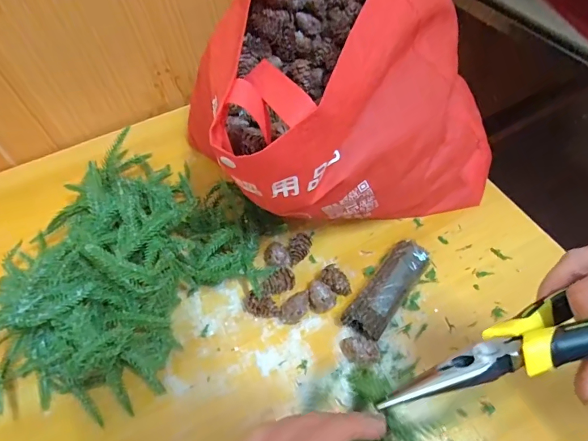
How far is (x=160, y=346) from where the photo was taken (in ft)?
1.319

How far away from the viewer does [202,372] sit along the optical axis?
0.400 meters

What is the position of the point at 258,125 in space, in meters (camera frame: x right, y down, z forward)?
(-0.025, -0.068, 0.313)

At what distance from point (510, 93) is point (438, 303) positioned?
495mm

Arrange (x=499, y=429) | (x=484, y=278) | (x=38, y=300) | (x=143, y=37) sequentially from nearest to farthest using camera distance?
(x=499, y=429)
(x=38, y=300)
(x=484, y=278)
(x=143, y=37)

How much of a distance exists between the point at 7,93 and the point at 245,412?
0.477 m

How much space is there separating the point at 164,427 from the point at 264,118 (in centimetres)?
27.2

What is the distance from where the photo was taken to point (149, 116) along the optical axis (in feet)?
2.163

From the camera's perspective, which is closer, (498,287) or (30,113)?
(498,287)

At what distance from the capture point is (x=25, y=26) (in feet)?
1.700

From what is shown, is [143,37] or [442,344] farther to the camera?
[143,37]

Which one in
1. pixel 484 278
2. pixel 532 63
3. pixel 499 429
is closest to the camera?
pixel 499 429

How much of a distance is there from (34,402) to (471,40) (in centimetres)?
80.6

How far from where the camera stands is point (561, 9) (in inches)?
25.71

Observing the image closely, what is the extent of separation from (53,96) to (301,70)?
33.5cm

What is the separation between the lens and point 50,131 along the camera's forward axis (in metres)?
0.610

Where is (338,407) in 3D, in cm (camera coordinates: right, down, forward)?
(3.9, 16.1, 36.7)

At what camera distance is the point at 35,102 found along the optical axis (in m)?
0.578

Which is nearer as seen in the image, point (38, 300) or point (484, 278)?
point (38, 300)

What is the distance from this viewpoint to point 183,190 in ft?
1.753

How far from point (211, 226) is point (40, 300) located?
0.549 feet

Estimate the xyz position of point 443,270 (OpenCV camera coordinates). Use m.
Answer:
(0.156, 0.052, 0.435)

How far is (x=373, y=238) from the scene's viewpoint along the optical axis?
1.523 feet
